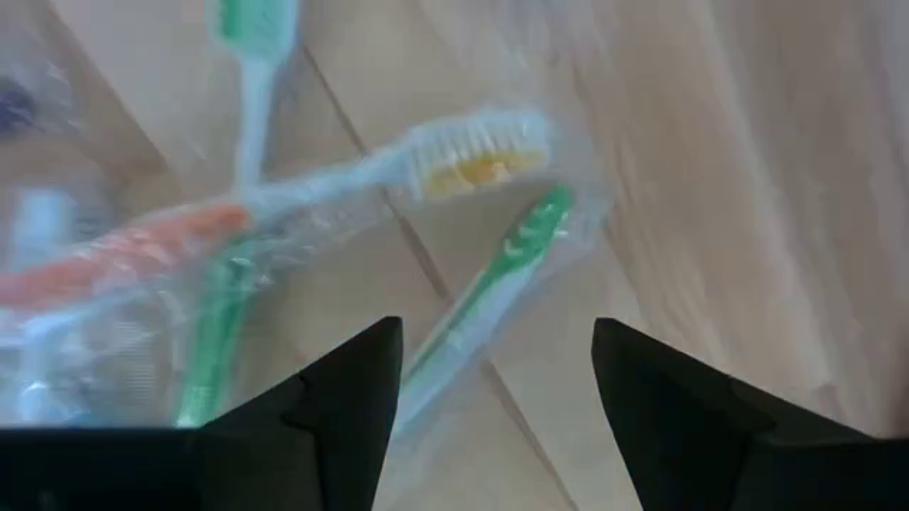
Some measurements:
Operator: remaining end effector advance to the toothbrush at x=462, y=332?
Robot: 0.017 metres
